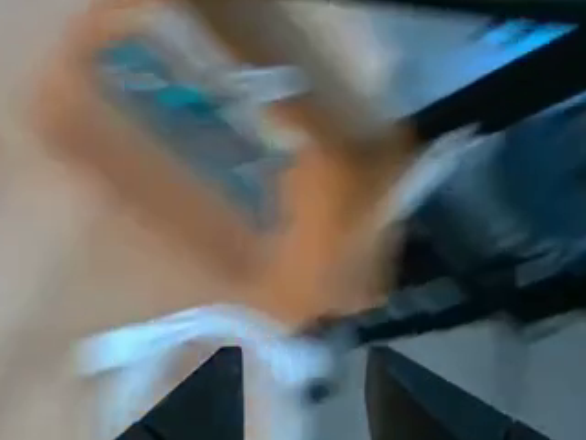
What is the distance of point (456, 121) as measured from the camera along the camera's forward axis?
49.5cm

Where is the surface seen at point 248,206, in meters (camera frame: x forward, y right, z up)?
(0.433, -0.034, 0.009)

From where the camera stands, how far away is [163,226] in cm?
38.5

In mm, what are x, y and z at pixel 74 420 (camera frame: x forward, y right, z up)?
(302, -117, -107)

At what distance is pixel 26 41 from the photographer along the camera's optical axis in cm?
35.8

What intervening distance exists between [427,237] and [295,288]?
20.5 cm

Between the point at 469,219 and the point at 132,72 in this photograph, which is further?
the point at 469,219

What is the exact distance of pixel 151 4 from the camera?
1.435 ft

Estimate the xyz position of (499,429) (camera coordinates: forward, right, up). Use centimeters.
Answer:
(7.3, 2.5, -2.6)

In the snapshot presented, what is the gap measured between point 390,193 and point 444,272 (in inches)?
6.96

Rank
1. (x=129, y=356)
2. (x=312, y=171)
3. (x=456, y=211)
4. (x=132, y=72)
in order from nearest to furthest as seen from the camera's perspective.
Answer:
1. (x=129, y=356)
2. (x=132, y=72)
3. (x=312, y=171)
4. (x=456, y=211)

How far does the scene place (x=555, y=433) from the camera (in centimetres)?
250.1

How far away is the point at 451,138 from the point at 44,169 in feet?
1.045

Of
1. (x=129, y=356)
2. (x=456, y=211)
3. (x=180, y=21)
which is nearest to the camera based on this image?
(x=129, y=356)

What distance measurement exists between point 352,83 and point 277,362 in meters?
0.238

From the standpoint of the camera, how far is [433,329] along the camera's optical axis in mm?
693

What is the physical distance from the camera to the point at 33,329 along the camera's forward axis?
30.3cm

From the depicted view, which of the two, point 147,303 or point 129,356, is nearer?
point 129,356

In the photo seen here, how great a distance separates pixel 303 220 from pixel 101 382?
0.719ft

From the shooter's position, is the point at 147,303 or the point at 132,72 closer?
the point at 147,303

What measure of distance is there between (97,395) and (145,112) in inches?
7.28

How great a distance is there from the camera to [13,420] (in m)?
0.281

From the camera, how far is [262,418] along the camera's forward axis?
39.1 centimetres
